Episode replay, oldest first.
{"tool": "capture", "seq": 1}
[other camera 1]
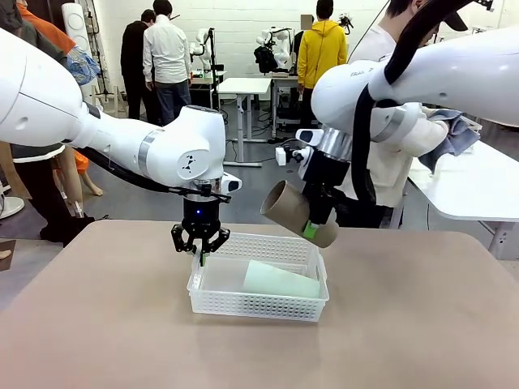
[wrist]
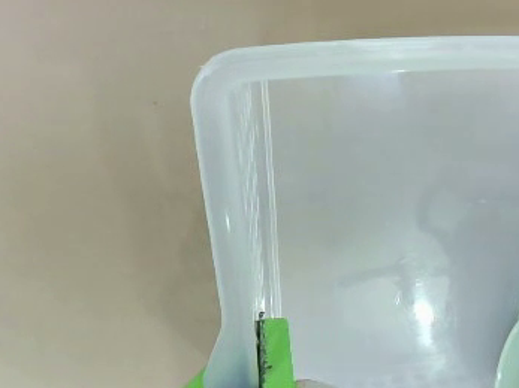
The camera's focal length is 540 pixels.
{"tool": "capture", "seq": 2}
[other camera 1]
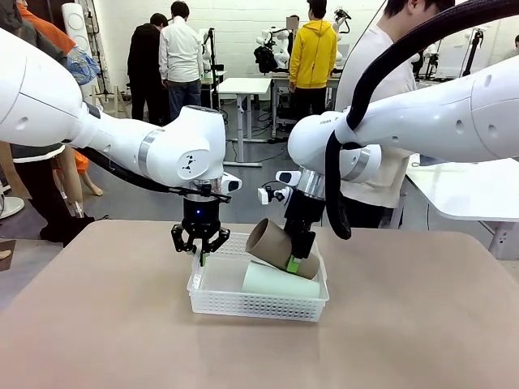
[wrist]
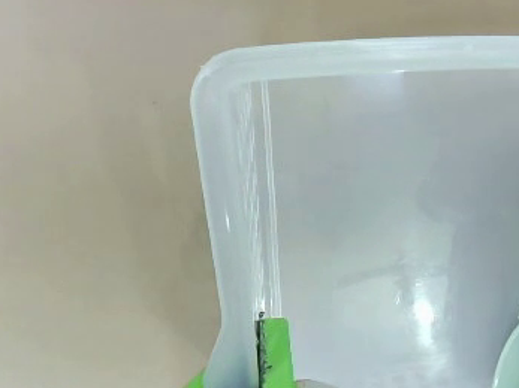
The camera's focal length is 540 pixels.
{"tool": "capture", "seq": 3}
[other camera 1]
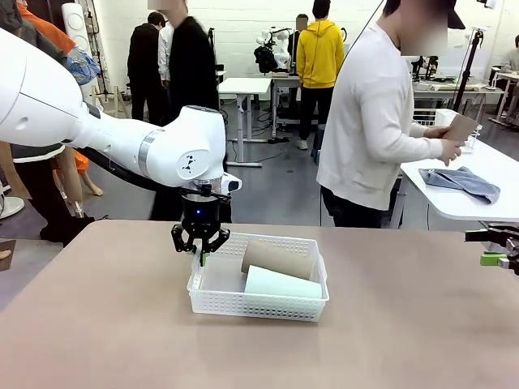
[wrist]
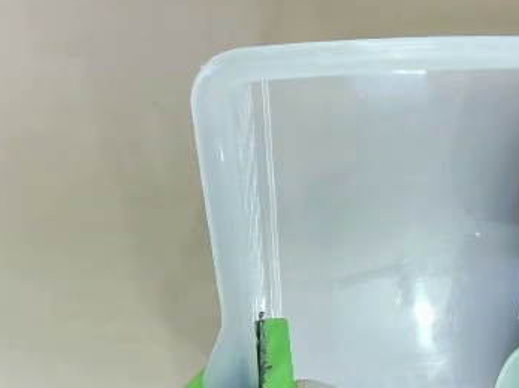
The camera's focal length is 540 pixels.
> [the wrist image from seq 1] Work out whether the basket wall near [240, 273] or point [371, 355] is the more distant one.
point [371, 355]
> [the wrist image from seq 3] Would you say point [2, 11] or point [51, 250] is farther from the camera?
point [51, 250]
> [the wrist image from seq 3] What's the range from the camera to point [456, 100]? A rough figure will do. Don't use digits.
seven inches
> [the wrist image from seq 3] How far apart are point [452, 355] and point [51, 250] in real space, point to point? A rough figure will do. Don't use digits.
seven inches
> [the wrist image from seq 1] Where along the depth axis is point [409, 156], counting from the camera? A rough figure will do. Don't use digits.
eight inches
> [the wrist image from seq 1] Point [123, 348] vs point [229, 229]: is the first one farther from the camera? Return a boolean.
true
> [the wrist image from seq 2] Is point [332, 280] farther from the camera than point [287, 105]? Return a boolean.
true
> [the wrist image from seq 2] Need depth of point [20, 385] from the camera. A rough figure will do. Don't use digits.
ten inches
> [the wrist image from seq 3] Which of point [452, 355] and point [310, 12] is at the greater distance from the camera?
point [452, 355]
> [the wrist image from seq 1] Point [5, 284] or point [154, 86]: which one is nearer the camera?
point [154, 86]
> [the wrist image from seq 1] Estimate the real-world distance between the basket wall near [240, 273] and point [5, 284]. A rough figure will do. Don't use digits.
six inches
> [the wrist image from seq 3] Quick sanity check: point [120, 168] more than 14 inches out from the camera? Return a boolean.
false
